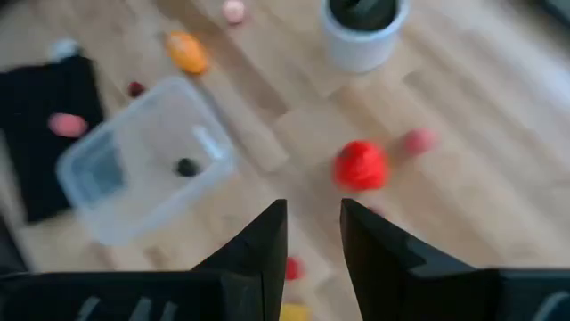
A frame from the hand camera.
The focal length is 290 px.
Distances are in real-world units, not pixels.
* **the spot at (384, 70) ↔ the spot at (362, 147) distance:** 13.6 centimetres
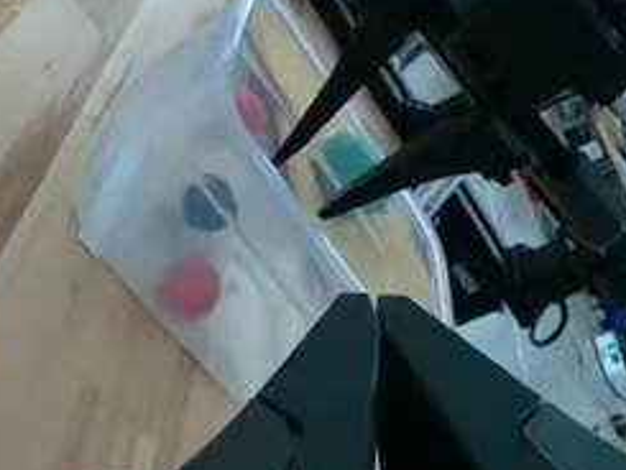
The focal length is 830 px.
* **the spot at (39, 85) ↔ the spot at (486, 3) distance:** 17.4 centimetres
